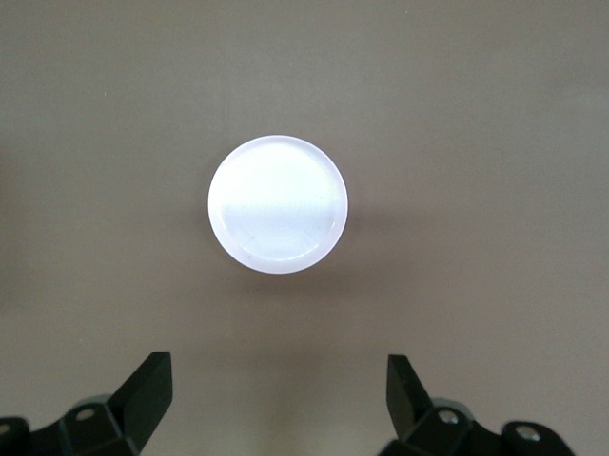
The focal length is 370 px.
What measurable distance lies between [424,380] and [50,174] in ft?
2.00

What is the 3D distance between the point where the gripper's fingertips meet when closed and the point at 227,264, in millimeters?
369

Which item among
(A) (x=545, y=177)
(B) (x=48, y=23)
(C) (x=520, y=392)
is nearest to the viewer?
(B) (x=48, y=23)

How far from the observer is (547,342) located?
0.56 meters

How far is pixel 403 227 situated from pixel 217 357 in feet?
1.09

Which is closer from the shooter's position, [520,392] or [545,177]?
[545,177]

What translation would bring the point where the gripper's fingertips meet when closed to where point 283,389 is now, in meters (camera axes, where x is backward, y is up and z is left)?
(-0.393, -0.184, 0.025)

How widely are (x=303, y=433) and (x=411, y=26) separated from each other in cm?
60.7

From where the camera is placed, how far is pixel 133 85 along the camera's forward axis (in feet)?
1.54

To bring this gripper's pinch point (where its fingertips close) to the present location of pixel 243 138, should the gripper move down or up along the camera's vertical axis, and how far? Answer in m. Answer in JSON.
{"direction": "up", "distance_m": 0.181}

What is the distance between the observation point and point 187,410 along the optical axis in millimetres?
556

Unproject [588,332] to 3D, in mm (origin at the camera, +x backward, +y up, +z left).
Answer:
(-561, -158, -433)

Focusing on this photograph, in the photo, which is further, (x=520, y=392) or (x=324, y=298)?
(x=520, y=392)

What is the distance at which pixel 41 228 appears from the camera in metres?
0.50

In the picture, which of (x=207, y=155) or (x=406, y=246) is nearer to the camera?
(x=207, y=155)

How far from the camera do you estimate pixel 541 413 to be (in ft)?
1.91

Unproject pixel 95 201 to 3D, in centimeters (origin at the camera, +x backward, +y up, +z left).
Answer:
(-49.5, 3.7, 28.6)

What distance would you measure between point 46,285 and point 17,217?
0.10 meters

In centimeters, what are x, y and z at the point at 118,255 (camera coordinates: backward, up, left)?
(-51.0, -3.6, 26.2)

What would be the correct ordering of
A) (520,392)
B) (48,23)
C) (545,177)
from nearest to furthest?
(48,23) < (545,177) < (520,392)

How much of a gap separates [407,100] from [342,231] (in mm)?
195

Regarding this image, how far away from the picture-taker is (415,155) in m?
0.50

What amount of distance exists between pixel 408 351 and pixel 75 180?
1.738 feet

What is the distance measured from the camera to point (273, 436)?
0.57m

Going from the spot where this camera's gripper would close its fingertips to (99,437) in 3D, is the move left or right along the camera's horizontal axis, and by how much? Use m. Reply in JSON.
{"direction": "left", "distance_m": 0.044}

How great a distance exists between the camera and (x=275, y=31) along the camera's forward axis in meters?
0.47

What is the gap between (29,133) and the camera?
47.5 cm
